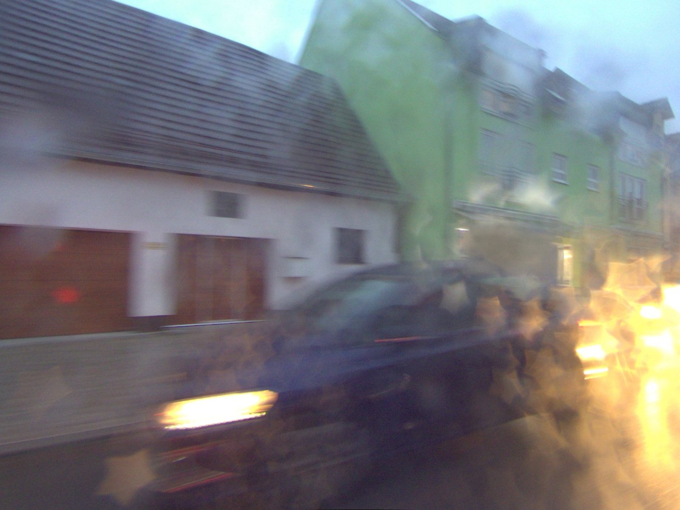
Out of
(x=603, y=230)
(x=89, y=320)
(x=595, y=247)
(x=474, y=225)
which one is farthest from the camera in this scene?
(x=595, y=247)

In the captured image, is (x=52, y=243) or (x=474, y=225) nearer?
(x=52, y=243)

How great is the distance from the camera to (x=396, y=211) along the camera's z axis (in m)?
13.7

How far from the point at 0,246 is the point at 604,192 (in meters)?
21.0

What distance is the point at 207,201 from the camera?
1006 cm

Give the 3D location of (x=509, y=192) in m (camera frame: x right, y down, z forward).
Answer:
(5.89, -2.08, 14.19)

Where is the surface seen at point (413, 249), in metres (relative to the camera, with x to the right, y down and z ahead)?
(2.36, -0.16, 13.19)

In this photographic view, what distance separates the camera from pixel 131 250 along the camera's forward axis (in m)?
9.39

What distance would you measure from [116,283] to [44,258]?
134cm

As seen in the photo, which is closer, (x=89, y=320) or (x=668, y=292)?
(x=668, y=292)

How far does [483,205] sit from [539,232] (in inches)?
146

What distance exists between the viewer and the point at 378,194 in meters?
12.9

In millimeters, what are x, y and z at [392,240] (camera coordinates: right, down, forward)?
(1713, -439, 13485)

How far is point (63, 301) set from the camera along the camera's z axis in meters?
8.77

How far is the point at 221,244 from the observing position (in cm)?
1056

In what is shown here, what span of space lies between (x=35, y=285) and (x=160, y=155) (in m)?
3.45

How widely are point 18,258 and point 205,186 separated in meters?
3.77

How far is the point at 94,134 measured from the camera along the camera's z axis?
8.81 m

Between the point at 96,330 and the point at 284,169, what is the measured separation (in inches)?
219

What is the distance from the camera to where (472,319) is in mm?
3446

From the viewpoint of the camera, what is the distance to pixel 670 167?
23.9 m

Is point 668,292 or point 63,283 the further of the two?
point 63,283

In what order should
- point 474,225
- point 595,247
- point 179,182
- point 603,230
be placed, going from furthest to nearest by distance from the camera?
point 595,247 > point 603,230 > point 474,225 > point 179,182
